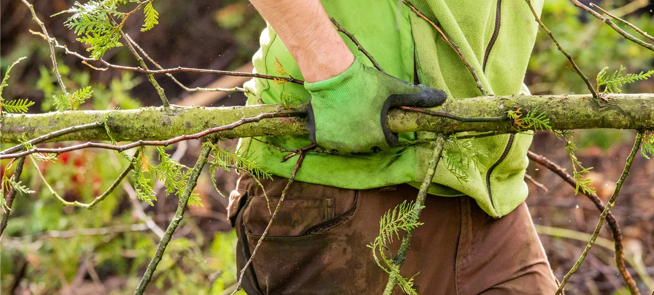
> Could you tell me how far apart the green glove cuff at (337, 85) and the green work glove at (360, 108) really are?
About 39mm.
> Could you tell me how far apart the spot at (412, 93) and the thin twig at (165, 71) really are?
About 326mm.
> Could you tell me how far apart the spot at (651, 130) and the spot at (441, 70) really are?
About 258mm.
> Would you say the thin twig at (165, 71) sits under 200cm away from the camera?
Yes.
